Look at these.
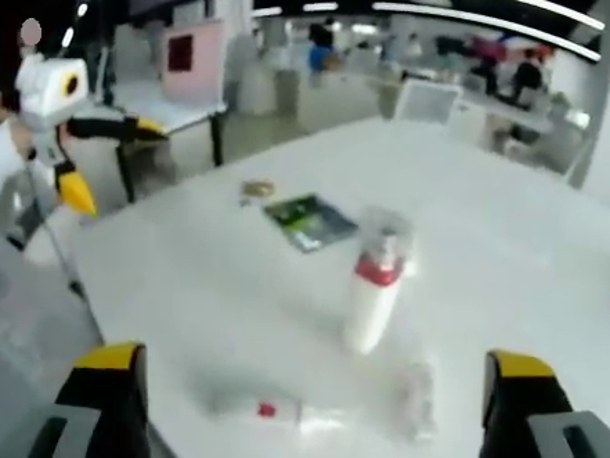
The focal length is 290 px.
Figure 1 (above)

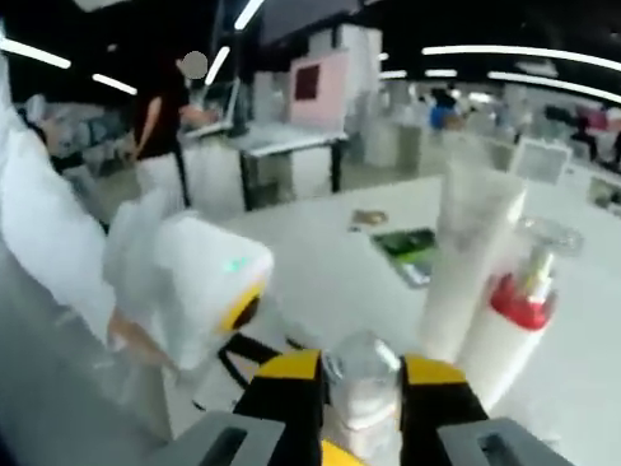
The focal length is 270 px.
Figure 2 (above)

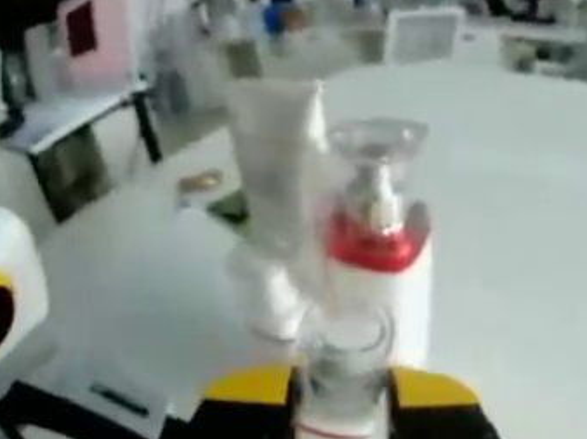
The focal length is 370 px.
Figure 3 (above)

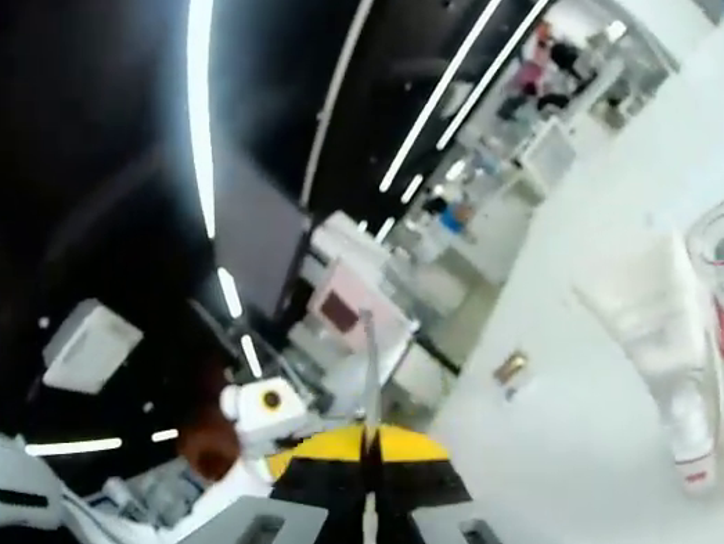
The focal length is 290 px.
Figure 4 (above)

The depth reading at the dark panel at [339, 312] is 83 centimetres.
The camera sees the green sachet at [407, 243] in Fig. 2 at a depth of 42 centimetres.
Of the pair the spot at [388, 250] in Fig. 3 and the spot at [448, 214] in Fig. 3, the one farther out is the spot at [448, 214] in Fig. 3.
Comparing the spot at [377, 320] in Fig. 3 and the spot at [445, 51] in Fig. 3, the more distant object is the spot at [445, 51] in Fig. 3.
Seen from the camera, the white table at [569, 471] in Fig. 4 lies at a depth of 17 centimetres.
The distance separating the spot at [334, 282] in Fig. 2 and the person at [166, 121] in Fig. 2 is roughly 149 centimetres.
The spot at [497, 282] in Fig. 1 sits 39 centimetres from the camera.
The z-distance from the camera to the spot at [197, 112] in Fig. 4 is 141 centimetres.
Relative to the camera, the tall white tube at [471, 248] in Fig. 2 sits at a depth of 14 centimetres.
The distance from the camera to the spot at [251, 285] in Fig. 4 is 95 centimetres.
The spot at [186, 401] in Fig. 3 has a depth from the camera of 23 centimetres.
